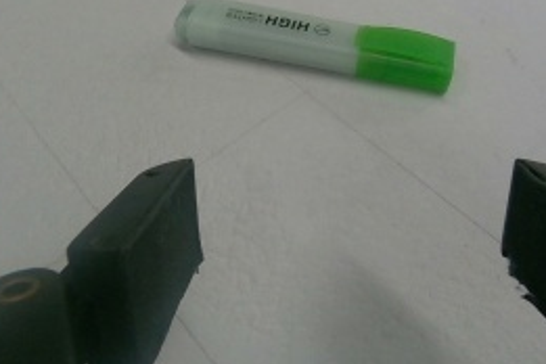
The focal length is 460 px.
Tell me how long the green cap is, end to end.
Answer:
The longest measurement of the green cap is around 39mm.
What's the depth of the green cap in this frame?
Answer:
The range from the camera to the green cap is 187mm.
